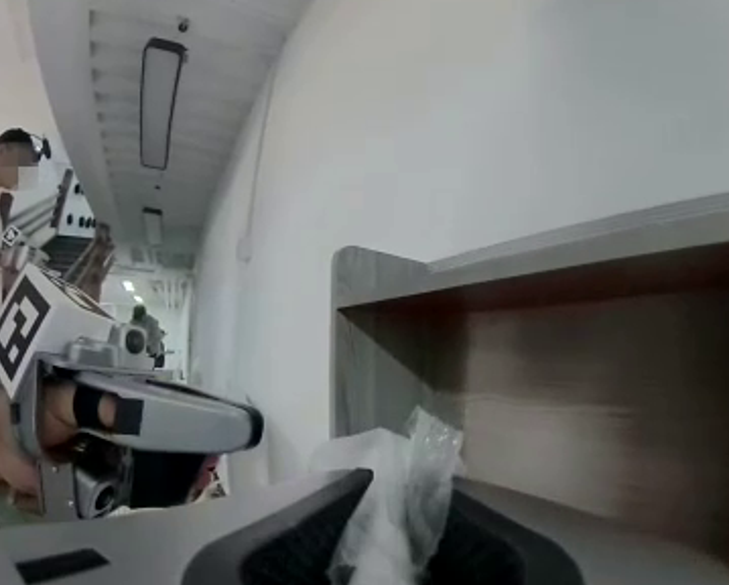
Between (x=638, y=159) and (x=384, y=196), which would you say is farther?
(x=384, y=196)

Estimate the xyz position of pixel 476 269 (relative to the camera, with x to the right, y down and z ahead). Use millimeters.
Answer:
(62, -14, 164)

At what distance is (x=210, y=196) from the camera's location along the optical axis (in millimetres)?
3128

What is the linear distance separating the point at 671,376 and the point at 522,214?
0.646 feet

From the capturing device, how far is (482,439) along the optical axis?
27.8cm

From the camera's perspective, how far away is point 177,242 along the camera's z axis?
14.106ft

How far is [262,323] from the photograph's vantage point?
0.971 meters

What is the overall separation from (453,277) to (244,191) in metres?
1.571

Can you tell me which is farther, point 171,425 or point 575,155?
point 575,155

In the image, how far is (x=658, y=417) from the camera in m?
0.151

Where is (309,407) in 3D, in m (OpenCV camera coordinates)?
(-0.122, 0.245, 0.635)

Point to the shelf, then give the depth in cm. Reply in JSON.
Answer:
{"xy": [602, 263], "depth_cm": 11.0}

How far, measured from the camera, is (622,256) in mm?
101

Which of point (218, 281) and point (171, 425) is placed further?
point (218, 281)

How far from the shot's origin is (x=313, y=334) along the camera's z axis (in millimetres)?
647

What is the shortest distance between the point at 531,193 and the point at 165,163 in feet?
8.080

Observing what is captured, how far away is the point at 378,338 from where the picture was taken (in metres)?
0.309

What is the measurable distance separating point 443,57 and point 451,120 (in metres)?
0.130
